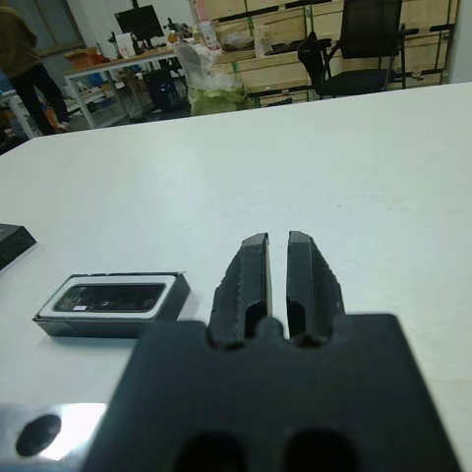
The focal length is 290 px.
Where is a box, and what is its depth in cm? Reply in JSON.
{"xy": [93, 305], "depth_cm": 21.9}
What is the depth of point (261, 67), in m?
2.365
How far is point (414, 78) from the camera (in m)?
2.333
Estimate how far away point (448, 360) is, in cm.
16.7
